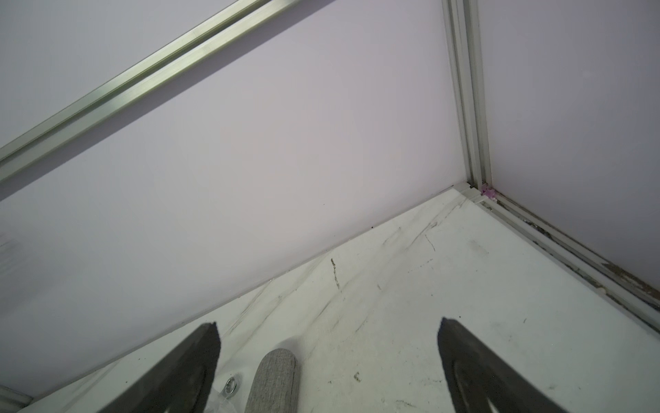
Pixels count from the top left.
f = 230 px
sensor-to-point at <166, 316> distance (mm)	520
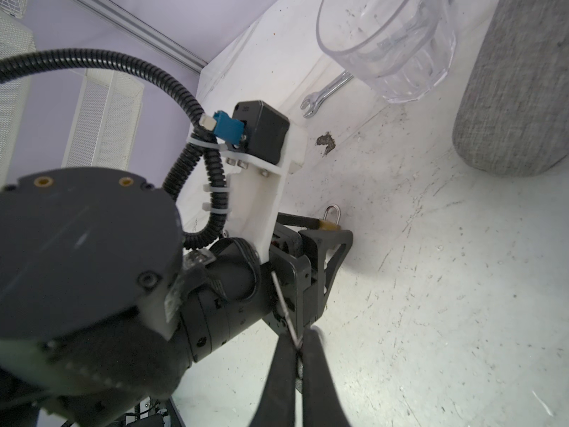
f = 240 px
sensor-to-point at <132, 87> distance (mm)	509
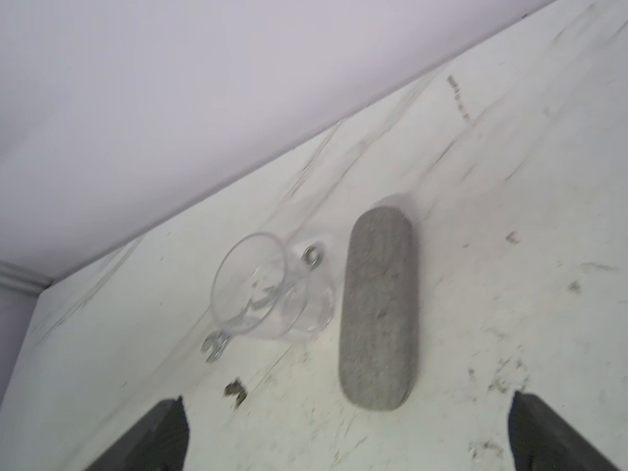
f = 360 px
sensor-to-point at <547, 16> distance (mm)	343
